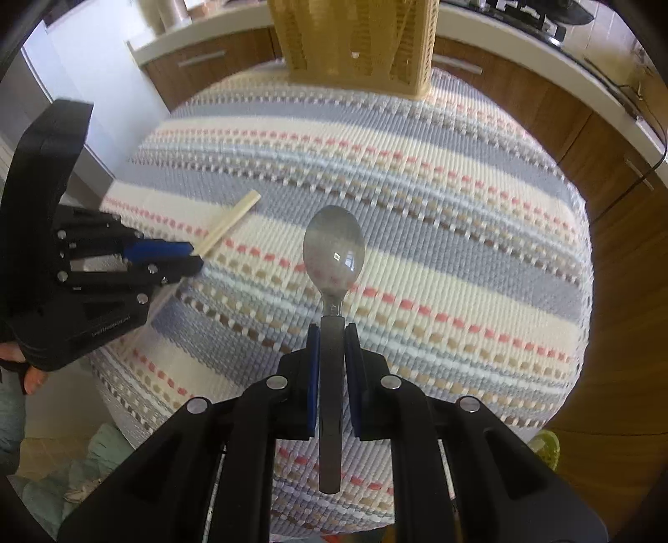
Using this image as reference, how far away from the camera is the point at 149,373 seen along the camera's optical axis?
0.540ft

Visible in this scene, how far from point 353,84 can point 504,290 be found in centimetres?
27.3

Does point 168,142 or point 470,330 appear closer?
point 470,330

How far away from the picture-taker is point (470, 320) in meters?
0.157

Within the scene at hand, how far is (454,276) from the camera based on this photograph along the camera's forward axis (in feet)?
0.554

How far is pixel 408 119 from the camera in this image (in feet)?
0.742

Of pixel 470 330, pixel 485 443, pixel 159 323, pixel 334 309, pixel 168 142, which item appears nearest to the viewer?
pixel 485 443

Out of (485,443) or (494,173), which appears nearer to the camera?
(485,443)

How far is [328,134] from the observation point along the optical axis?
227 mm

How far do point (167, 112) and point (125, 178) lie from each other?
0.464 meters

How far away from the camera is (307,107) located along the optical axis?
24.8 cm

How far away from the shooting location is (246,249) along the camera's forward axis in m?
0.193

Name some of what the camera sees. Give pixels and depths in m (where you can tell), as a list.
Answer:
- cloth [460,234]: 0.178 m
- metal spoon [334,247]: 0.135 m
- tan slotted utensil basket [359,38]

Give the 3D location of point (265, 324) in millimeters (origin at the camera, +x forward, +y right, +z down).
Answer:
(171, -47, 37)

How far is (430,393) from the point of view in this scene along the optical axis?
0.476 feet

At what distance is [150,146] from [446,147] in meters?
0.392

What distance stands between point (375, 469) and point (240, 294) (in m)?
0.157

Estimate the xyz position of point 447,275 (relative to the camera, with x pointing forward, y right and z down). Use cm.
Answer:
(17.0, 8.2, 0.3)
